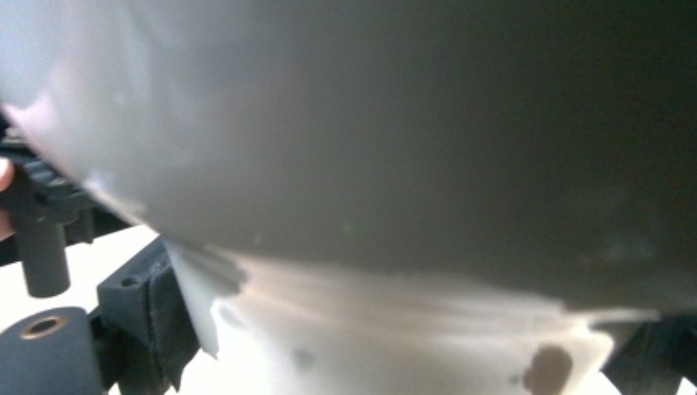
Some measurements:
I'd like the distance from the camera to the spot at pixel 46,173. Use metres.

Estimated at 0.176 metres.

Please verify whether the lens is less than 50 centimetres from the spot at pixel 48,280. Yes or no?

Yes

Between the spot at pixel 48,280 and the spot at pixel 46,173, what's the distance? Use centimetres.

I get 10.1 centimetres.

